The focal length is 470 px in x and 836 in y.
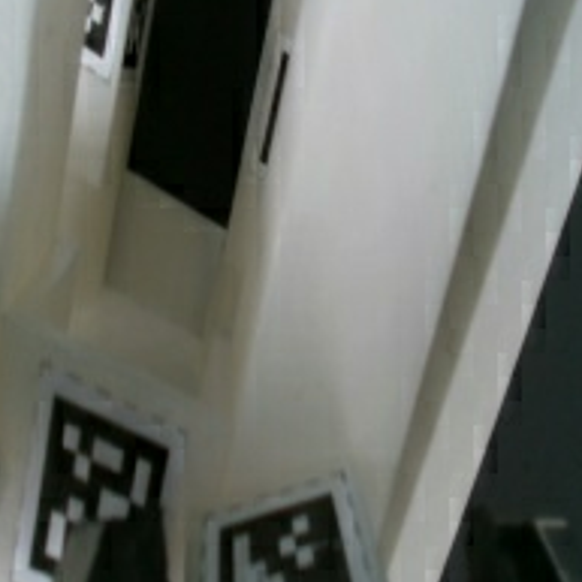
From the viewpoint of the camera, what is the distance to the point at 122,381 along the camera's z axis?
82mm

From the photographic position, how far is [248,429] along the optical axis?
0.280 feet

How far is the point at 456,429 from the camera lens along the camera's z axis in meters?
0.174

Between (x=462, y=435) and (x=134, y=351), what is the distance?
4.60 inches

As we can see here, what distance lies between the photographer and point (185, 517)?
87 millimetres

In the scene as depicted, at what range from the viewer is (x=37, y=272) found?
0.092m

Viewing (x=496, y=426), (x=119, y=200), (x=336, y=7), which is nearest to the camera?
(x=336, y=7)

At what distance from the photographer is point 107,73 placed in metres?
0.137

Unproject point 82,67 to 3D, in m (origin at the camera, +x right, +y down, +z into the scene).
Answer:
(-0.059, -0.036, 0.135)

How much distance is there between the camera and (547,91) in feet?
0.519

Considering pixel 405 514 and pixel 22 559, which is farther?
pixel 405 514

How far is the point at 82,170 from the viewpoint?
0.139 meters

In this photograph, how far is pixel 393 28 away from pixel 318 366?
0.113 feet

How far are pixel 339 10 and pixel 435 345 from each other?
0.407 feet

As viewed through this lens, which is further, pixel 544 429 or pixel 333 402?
pixel 544 429

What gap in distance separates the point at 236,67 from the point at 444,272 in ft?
0.351

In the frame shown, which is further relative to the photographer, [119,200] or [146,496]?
[119,200]

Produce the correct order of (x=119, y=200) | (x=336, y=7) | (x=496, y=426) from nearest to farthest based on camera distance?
(x=336, y=7) < (x=119, y=200) < (x=496, y=426)

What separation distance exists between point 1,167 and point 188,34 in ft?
0.339

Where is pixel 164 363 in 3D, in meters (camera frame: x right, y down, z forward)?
(-0.043, 0.014, 0.159)

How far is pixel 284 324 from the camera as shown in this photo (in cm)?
8.3

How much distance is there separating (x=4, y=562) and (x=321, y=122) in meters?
0.071

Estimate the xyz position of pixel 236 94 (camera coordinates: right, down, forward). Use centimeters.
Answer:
(-2.0, -4.0, 17.3)
